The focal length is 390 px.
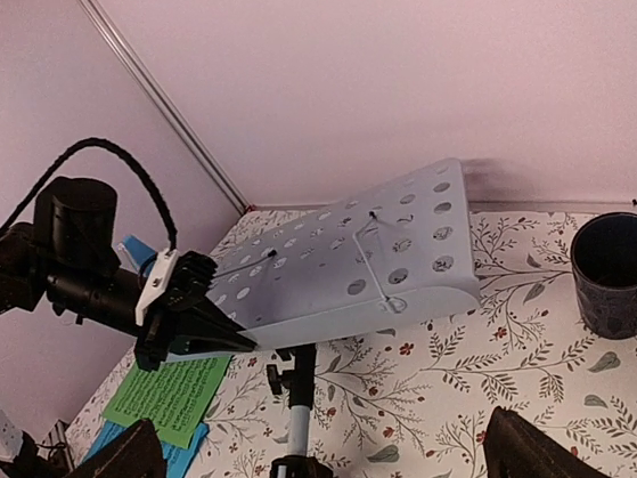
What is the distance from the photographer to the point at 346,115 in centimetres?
58.8

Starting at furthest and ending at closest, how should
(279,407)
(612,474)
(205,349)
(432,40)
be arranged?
(279,407), (432,40), (205,349), (612,474)

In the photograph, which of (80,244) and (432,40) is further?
(432,40)

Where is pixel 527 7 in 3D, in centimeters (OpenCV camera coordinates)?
(21.3, -23.7, 30.9)

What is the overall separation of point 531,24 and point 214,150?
766mm

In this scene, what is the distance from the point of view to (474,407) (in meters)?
0.321

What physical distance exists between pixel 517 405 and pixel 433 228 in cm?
18.4

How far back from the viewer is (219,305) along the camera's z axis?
0.498 metres

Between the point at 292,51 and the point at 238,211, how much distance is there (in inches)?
22.13

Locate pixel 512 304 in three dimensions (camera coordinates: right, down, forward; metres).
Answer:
(0.210, 0.070, 0.381)

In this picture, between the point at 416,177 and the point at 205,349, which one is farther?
the point at 416,177

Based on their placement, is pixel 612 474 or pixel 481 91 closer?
pixel 612 474

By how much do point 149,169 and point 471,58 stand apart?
0.759 m

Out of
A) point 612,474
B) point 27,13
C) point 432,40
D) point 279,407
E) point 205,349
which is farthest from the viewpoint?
point 27,13

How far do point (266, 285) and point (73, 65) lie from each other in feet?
2.375

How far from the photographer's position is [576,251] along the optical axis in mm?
289

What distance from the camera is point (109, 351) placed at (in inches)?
32.20

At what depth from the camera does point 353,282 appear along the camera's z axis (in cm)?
36.4

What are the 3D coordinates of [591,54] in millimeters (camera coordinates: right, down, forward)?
(281, -191, 299)

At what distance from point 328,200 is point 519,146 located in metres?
0.424

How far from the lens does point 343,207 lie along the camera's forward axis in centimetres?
52.6

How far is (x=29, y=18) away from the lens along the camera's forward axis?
0.617 metres

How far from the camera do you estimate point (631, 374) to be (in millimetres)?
248
